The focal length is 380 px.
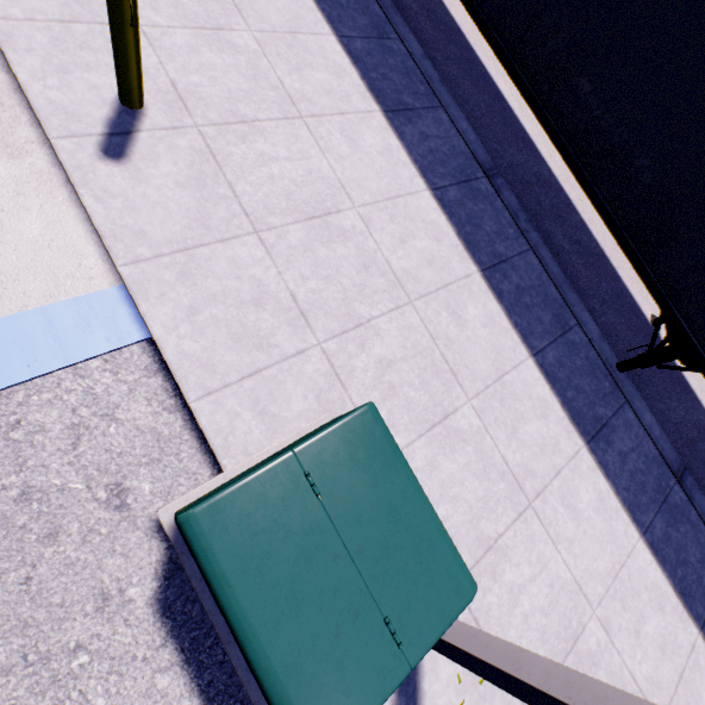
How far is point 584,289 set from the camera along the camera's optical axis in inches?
245

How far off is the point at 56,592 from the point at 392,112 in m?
6.05

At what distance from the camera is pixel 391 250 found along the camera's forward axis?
4.38 meters

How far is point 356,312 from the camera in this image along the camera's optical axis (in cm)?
390

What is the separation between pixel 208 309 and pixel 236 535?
1.99 metres

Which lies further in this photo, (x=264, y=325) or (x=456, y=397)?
(x=456, y=397)

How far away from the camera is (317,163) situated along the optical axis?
435 cm

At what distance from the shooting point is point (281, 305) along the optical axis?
3.57 m

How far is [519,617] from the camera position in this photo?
3.52m

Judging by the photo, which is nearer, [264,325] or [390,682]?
[390,682]

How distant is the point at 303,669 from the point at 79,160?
4.03 metres

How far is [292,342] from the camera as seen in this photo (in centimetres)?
349

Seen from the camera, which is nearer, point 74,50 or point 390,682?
point 390,682

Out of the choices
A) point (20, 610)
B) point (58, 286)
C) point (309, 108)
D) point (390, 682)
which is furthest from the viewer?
point (309, 108)

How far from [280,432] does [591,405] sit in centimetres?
411

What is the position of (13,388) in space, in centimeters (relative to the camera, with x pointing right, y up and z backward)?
(-237, -26, -266)

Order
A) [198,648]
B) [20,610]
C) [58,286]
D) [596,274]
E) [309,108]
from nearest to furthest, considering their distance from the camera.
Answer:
1. [20,610]
2. [198,648]
3. [58,286]
4. [309,108]
5. [596,274]

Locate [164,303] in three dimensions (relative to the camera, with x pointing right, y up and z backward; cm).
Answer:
(-154, 40, -314)

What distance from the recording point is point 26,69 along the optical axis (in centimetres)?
332

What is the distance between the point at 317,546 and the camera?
2.04 meters

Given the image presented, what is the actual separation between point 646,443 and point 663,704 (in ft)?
9.30

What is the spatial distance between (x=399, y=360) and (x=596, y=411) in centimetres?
295

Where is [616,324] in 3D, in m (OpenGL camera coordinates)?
(4.35, 0.45, -6.29)
